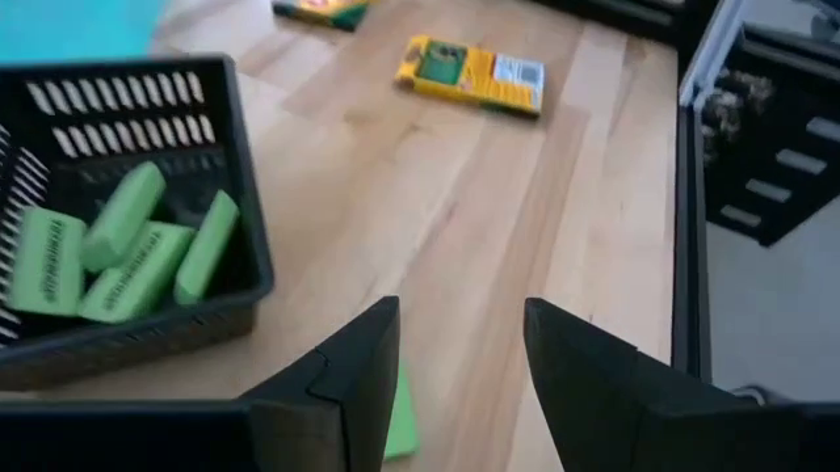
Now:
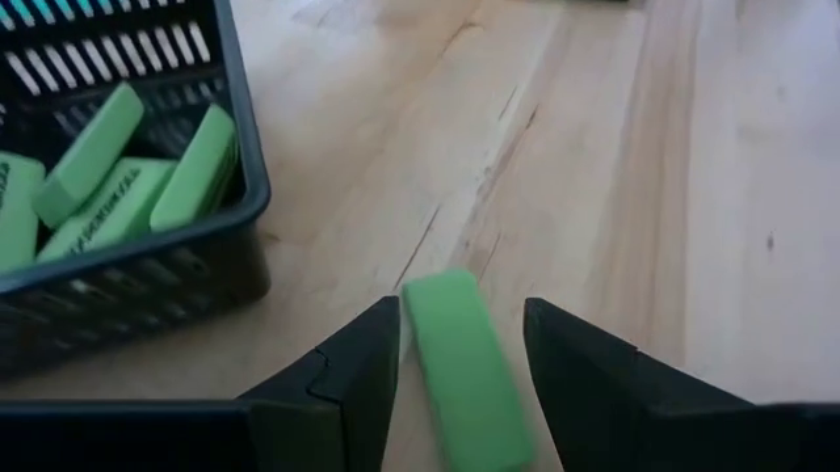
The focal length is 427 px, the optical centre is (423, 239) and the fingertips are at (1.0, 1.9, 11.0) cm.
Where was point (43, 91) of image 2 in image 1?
[80, 155]
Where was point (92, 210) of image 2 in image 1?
[126, 262]
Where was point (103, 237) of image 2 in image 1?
[137, 285]
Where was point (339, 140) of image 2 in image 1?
[310, 217]
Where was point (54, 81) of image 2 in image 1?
[89, 149]
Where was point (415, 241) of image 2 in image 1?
[359, 300]
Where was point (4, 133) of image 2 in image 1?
[49, 189]
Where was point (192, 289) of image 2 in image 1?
[195, 336]
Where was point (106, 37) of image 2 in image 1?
[134, 120]
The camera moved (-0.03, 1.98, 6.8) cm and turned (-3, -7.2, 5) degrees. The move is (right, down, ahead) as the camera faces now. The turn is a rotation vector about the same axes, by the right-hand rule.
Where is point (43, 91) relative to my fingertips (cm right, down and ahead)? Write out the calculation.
Match in image 1: (80, 155)
Lens distortion: small
Without the rotation = (80, 155) rotated by (3, 7.2, -5) degrees = (152, 166)
Disparity in x = 152 − 43 = 109 px
Pixels from centre = 152 − 423 = -271 px
Depth = (focal length × move right − pixels from centre × move ahead) ÷ disparity = (427 × (-0.03) − (-271) × 6.8) ÷ 109 = (-12.81 − (-1842.8)) ÷ 109 = 1829.99 ÷ 109 = 16.8 cm
Right of the camera ≈ -15.2 cm
Down from the camera ≈ -6.0 cm
From the fingertips = (right, down, depth) − fingertips = (-15.2, -6.0, 16.8) − (1.0, 1.9, 11.0) = (-16.2, -7.9, 5.8) cm
Is that point where the fingertips would close? no
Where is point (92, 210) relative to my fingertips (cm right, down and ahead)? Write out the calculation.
Match in image 1: (126, 262)
Lens distortion: small
Without the rotation = (126, 262) rotated by (3, 7.2, -5) degrees = (202, 260)
Disparity in x = 202 − 92 = 110 px
Pixels from centre = 202 − 423 = -221 px
Depth = (focal length × move right − pixels from centre × move ahead) ÷ disparity = (427 × (-0.03) − (-221) × 6.8) ÷ 110 = (-12.81 − (-1502.8)) ÷ 110 = 1489.99 ÷ 110 = 13.5 cm
Right of the camera ≈ -10.6 cm
Down from the camera ≈ -1.0 cm
From the fingertips = (right, down, depth) − fingertips = (-10.6, -1.0, 13.5) − (1.0, 1.9, 11.0) = (-11.6, -2.9, 2.5) cm
Is that point where the fingertips would close? no
